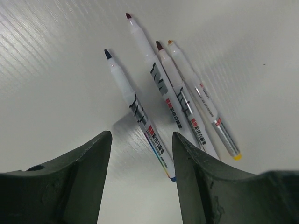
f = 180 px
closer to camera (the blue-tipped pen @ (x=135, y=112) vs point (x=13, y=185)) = point (x=13, y=185)
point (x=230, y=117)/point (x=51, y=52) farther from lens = point (x=230, y=117)
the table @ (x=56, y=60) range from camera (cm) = 13
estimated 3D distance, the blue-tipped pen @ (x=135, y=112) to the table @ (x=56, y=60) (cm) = 7
